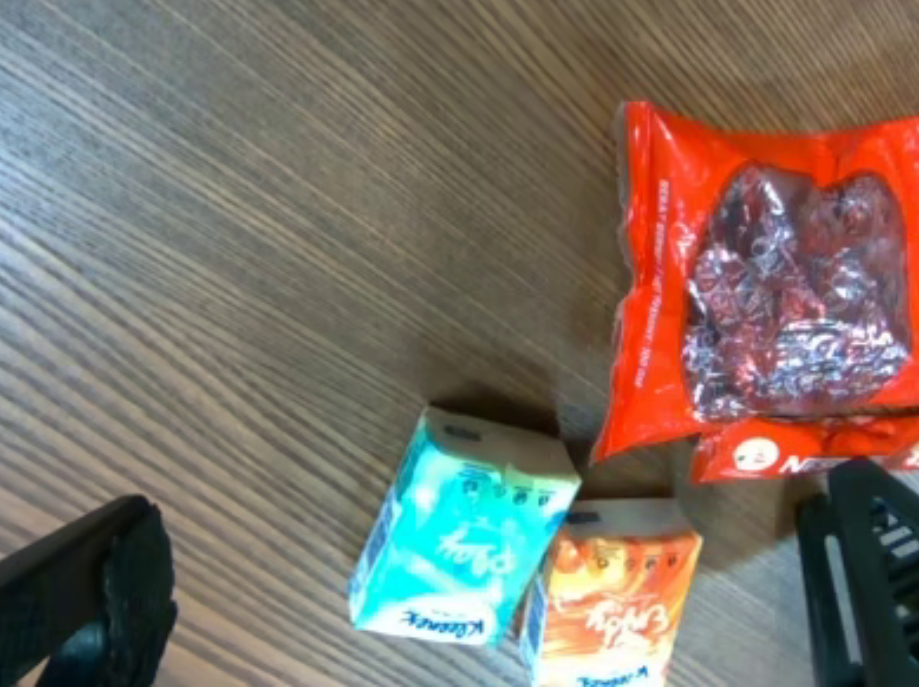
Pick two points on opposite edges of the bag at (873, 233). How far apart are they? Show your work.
True size ≈ 9.0 cm
Edges: (870, 410), (876, 125)
Size in pixels = sqrt((876 - 870)^2 + (410 - 125)^2) = 285 px
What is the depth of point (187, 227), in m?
0.21
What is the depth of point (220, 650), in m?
0.27
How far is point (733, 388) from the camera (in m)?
0.22
